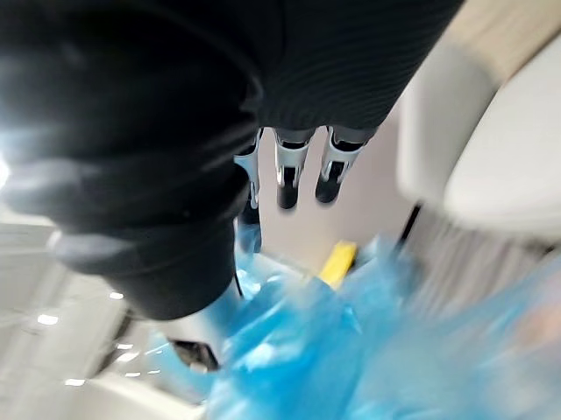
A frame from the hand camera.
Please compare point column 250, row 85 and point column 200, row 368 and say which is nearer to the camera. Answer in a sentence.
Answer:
Between point column 250, row 85 and point column 200, row 368, the lens is nearest to point column 250, row 85.
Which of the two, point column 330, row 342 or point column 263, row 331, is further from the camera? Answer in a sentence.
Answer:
Of point column 330, row 342 and point column 263, row 331, the one with the larger depth is point column 330, row 342.
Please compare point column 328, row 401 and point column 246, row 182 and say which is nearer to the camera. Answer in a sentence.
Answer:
Of point column 328, row 401 and point column 246, row 182, the lower depth value goes to point column 246, row 182.
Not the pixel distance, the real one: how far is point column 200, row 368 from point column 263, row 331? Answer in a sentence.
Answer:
A straight line from point column 200, row 368 to point column 263, row 331 would be 22 millimeters long.
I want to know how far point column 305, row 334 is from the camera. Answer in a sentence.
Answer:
As far as I can tell, point column 305, row 334 is 83 millimeters from the camera.
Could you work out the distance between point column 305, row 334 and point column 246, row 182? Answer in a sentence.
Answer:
As the crow flies, point column 305, row 334 to point column 246, row 182 is 51 millimeters.
